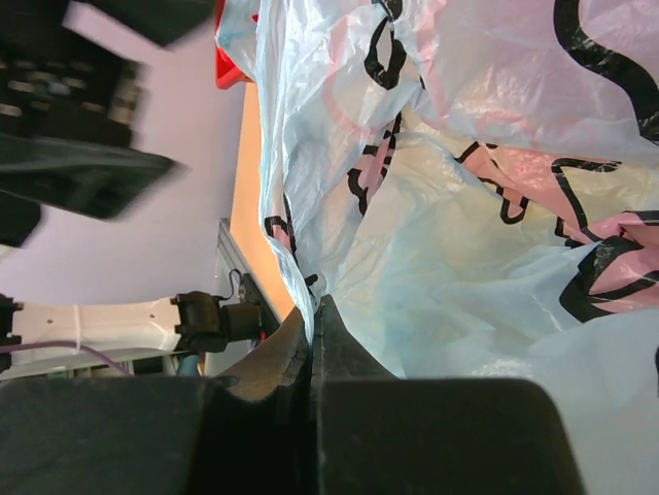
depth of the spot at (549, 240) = 242 millimetres.
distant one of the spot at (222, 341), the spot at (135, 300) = The spot at (135, 300).
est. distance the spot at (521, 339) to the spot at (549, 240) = 62 millimetres.
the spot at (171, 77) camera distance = 703 millimetres.
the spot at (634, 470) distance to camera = 206 millimetres.
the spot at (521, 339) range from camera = 248 millimetres.
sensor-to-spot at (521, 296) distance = 243 millimetres.
